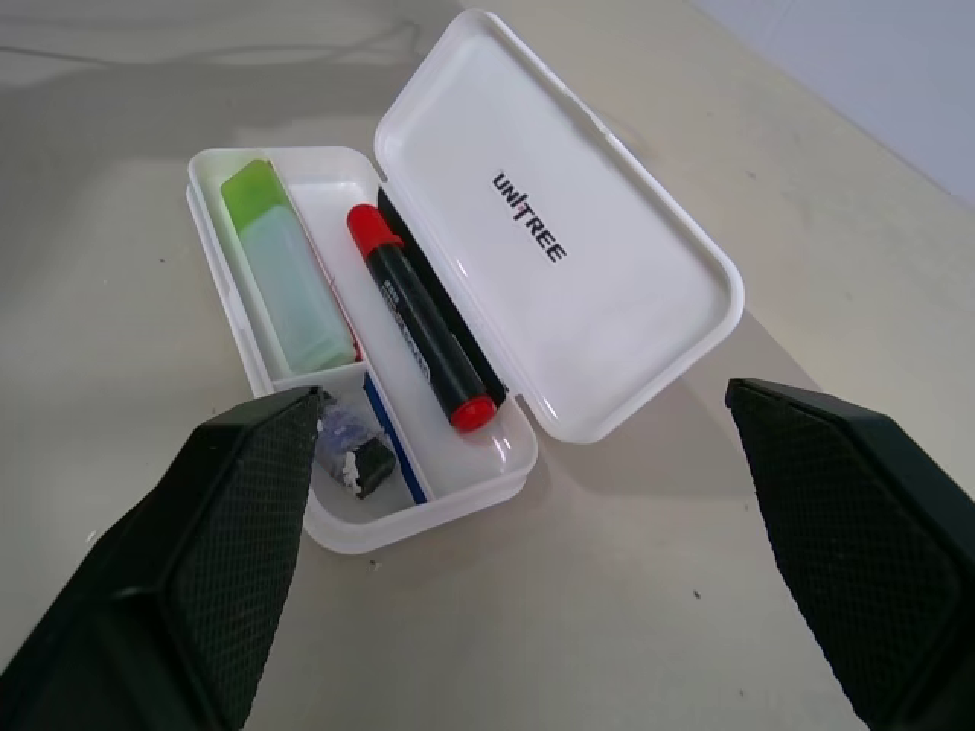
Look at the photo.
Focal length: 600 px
Would you need to add to the green marker near column 316, row 341's x-coordinate to reach the centre's x?

Yes

Knock the green marker near column 316, row 341 into the red marker near column 468, row 407: which way does the red marker near column 468, row 407 go on camera, right or left?

Right

